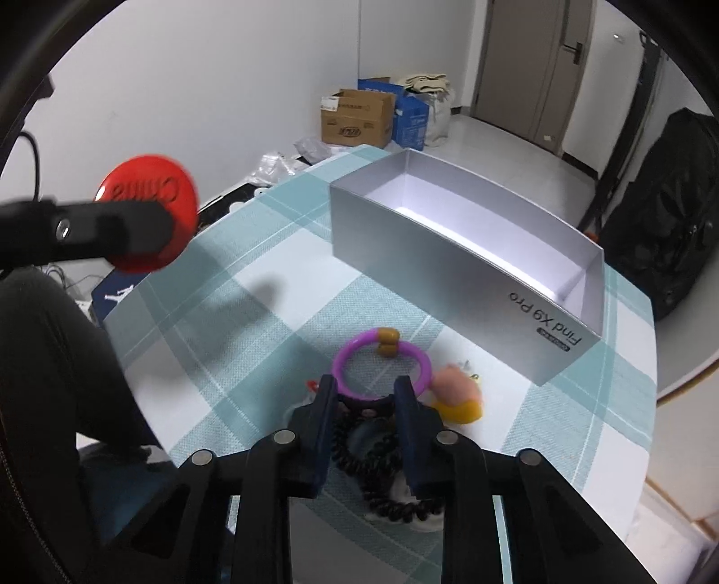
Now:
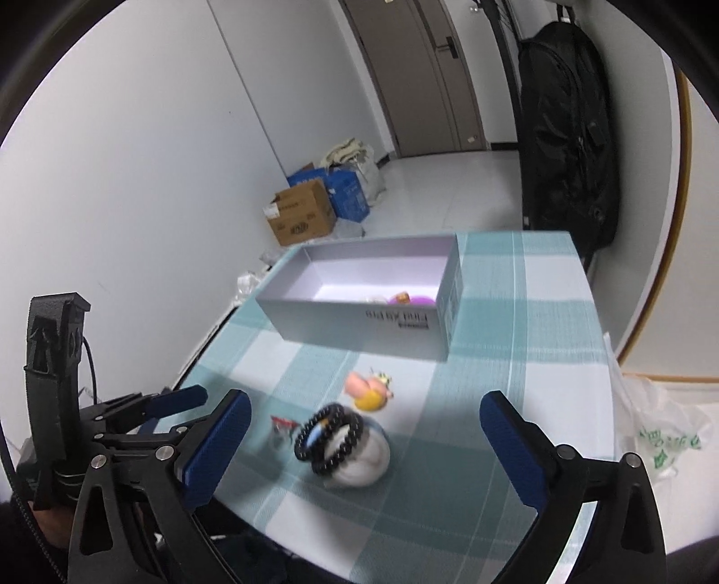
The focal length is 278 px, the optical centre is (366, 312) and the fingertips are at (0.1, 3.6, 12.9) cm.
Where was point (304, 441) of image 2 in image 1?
[344, 438]
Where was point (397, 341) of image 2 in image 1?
[508, 340]
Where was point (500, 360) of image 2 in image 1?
[586, 409]
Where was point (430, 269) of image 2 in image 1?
[551, 264]
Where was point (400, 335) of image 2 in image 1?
[519, 337]
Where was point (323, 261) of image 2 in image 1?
[419, 178]
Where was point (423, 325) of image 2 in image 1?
[565, 345]
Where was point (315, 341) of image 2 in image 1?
[383, 278]
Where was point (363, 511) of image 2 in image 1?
[404, 553]
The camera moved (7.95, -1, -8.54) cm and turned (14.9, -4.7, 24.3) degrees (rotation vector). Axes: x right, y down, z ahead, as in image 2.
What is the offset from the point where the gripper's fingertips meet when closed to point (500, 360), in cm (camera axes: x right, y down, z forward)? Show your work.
Same point in image 1: (586, 409)
Lens distortion: too large to triangulate
Estimated depth: about 19.9 cm
Right of the camera: about 10.6 cm
Down from the camera: about 3.9 cm
Offset = (right, down, depth) - fingertips = (10.6, 3.9, 19.9) - (0.1, 3.6, 12.9) = (10.5, 0.3, 7.0) cm
Between the fingers? no
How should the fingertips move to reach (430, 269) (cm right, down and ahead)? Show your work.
Same point in image 1: (551, 264)
Lens distortion: too large to triangulate
Estimated depth: about 27.3 cm
Right of the camera = (x - centre x) * depth / focal length = (430 - 366) * 27.3 / 278 = 6.3 cm
Down from the camera = (y - centre y) * depth / focal length = (269 - 312) * 27.3 / 278 = -4.2 cm
Offset = (right, down, depth) - fingertips = (6.3, -4.2, 27.3) - (0.1, 3.6, 12.9) = (6.2, -7.8, 14.4) cm
Between the fingers? no
